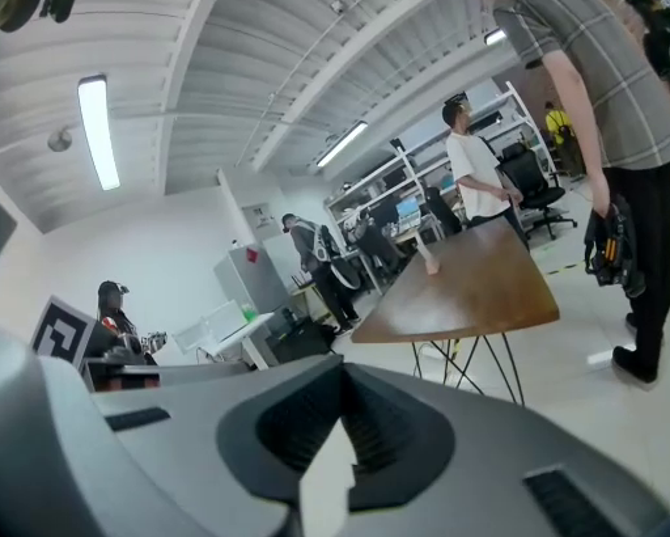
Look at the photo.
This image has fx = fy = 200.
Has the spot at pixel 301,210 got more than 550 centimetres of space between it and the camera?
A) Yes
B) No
B
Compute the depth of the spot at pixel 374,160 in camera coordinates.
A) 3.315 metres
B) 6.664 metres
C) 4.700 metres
C
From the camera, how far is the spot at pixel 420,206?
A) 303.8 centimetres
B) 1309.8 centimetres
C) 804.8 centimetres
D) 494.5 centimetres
A
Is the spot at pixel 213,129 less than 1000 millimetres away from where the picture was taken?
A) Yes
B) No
B
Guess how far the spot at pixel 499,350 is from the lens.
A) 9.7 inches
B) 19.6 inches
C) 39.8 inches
C
